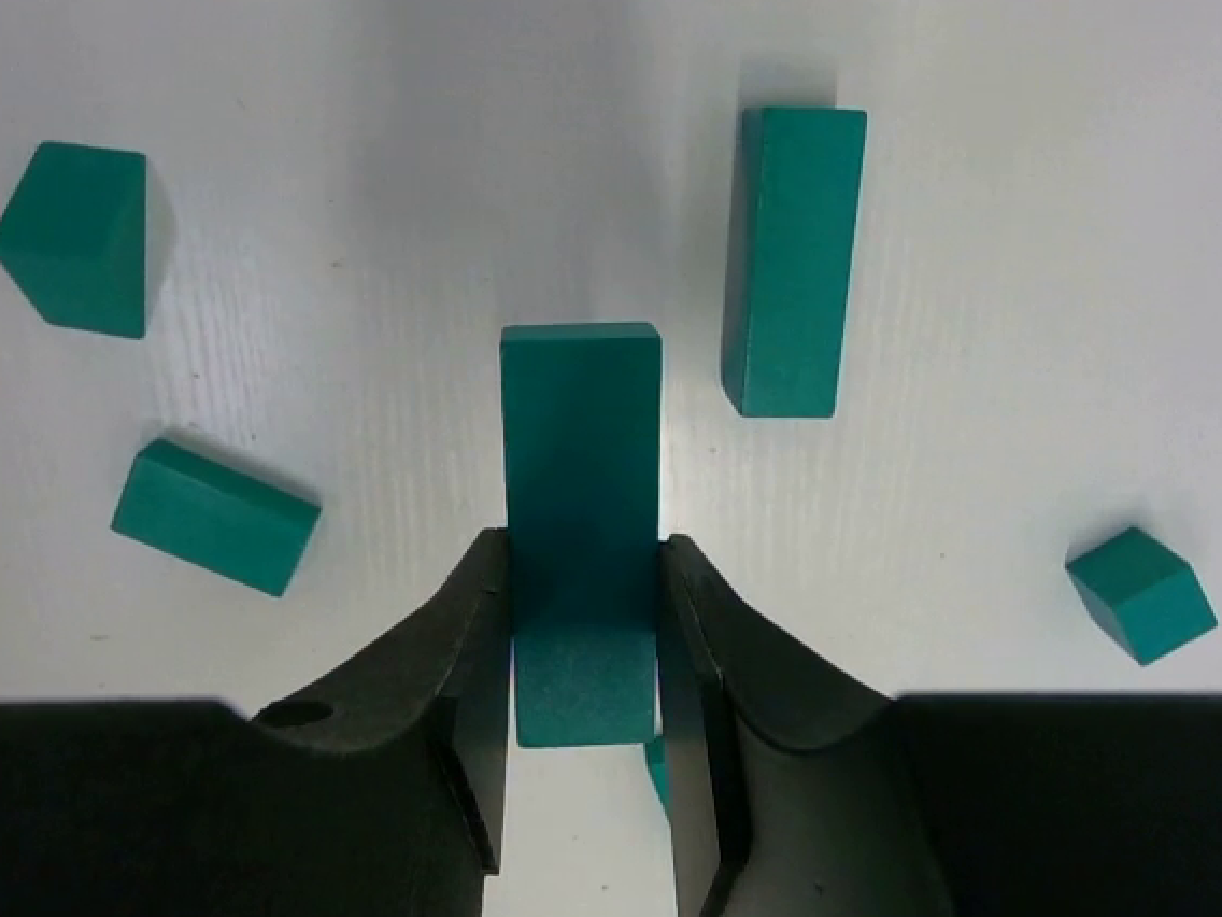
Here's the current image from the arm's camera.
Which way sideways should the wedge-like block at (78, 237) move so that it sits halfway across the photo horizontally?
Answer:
right
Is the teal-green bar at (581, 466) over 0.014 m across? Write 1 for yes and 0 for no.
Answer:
1
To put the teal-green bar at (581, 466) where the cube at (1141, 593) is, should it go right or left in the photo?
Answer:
right
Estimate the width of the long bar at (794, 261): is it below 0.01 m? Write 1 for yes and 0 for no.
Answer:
0
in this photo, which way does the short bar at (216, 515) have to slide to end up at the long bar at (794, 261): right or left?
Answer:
right
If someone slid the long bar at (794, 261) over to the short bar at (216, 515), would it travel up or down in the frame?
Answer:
down
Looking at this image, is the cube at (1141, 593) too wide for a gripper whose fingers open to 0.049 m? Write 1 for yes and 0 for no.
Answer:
0
